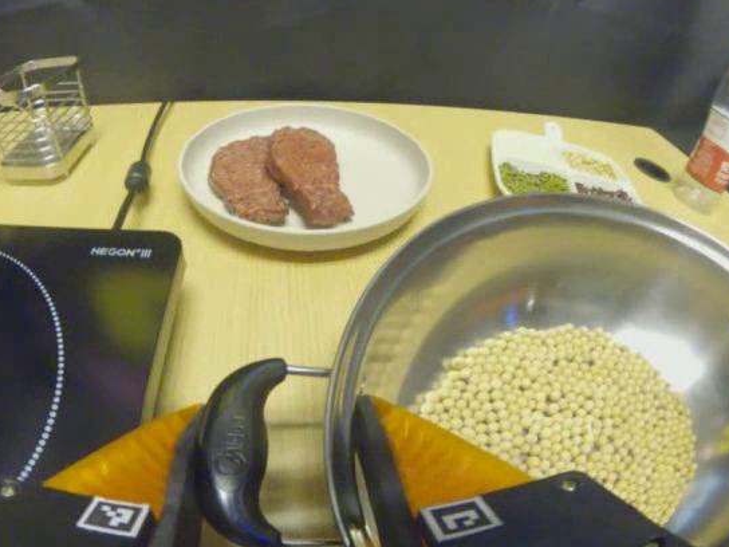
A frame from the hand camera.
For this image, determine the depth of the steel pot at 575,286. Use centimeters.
Approximately 25.2 centimeters.
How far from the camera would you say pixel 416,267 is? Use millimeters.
Approximately 194 millimeters.
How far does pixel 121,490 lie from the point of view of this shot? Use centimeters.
Approximately 7.9 centimeters.
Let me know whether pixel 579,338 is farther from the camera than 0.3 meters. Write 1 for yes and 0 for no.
0
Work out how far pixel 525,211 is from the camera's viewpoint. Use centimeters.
Approximately 23.0 centimeters.
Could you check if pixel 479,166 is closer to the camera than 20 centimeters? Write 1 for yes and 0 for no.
0
